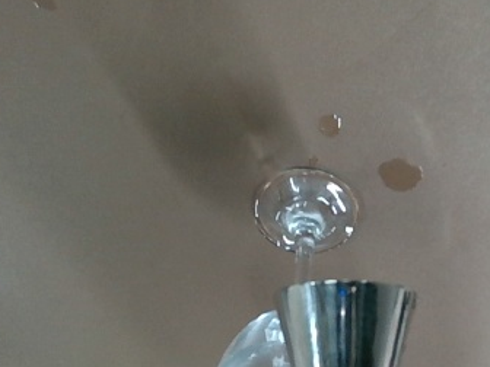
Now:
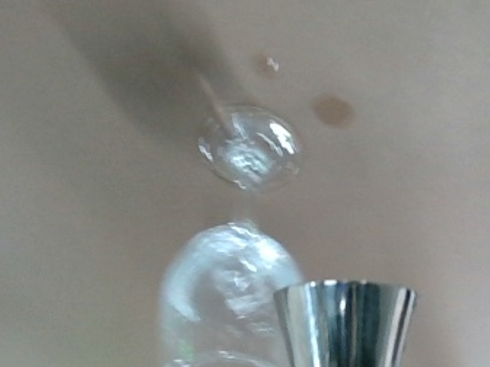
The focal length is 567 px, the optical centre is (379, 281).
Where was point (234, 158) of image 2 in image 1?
[288, 221]
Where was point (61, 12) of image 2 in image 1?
[118, 66]
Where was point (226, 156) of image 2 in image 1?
[280, 219]
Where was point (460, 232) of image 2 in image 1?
out of view
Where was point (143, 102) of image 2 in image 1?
[196, 161]
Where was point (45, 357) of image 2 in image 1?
out of view
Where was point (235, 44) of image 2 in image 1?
[301, 103]
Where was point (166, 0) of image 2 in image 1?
[231, 56]
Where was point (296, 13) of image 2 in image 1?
[370, 72]
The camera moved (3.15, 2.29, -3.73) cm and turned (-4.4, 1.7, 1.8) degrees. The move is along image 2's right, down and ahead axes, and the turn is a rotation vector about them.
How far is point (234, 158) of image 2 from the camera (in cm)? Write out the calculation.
Same point in image 1: (288, 221)
Lens distortion: small
Without the rotation = (288, 221) rotated by (4.4, -1.7, -1.8) degrees = (267, 179)
Shift in x = 267 − 234 = 33 px
Pixels from centre = 267 − 379 = -112 px
Depth = (focal length × move right − pixels from centre × move ahead) / shift = (567 × 3.15 − (-112) × (-3.73)) / 33 = (1786.05 − 417.76) / 33 = 1368.29 / 33 = 41.5 cm
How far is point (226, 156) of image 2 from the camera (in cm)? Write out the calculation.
Same point in image 1: (280, 219)
Lens distortion: small
Without the rotation = (280, 219) rotated by (4.4, -1.7, -1.8) degrees = (259, 177)
Shift in x = 259 − 226 = 33 px
Pixels from centre = 259 − 379 = -120 px
Depth = (focal length × move right − pixels from centre × move ahead) / shift = (567 × 3.15 − (-120) × (-3.73)) / 33 = (1786.05 − 447.6) / 33 = 1338.45 / 33 = 40.6 cm
